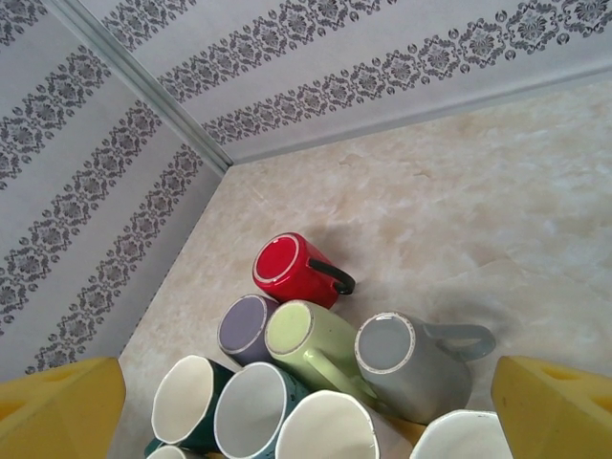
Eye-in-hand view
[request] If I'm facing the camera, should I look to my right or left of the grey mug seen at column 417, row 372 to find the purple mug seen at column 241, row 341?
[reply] right
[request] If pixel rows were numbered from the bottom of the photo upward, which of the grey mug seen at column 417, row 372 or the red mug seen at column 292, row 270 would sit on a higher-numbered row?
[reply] the red mug
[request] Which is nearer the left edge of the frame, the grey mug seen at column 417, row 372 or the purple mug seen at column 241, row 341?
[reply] the purple mug
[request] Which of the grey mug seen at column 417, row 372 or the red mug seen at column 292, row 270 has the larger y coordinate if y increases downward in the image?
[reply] the grey mug
